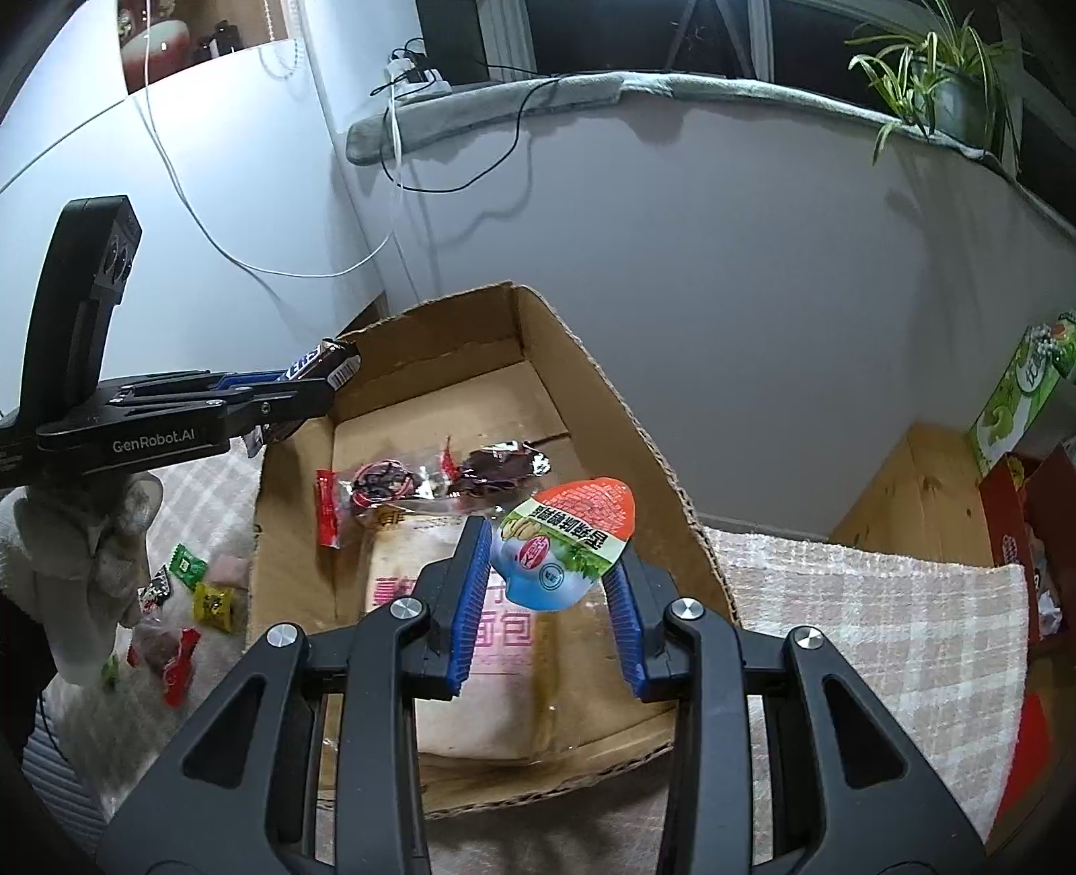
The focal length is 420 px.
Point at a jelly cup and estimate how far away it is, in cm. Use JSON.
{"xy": [567, 544], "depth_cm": 10.4}
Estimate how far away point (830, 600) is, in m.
0.152
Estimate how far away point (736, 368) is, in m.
0.566
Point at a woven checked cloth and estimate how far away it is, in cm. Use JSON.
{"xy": [868, 607], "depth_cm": 14.3}
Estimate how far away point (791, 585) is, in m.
0.163
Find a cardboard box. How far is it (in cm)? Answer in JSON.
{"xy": [606, 404], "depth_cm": 18.5}
